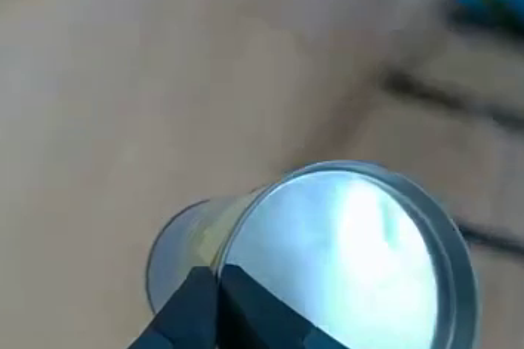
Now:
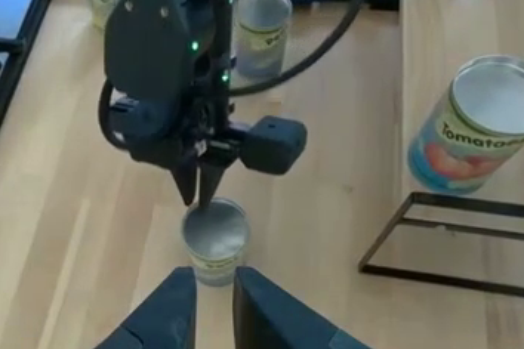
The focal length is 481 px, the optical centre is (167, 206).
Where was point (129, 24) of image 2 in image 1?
moved
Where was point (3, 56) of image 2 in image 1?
out of view
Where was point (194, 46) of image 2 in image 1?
out of view
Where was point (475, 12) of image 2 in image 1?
out of view
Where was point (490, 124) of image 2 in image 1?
out of view
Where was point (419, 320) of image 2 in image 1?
hidden
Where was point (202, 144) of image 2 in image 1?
out of view
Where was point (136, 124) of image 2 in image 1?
out of view
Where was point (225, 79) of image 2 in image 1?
out of view
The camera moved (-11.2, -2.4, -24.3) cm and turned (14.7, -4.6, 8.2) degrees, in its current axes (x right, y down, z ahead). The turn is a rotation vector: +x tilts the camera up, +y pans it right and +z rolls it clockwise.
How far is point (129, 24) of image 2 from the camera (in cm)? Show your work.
Match in image 1: it moved, so can't triangulate
Depth: about 30.6 cm
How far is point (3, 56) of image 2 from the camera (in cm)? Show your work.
Match in image 1: out of view, so can't triangulate
Depth: about 72.6 cm
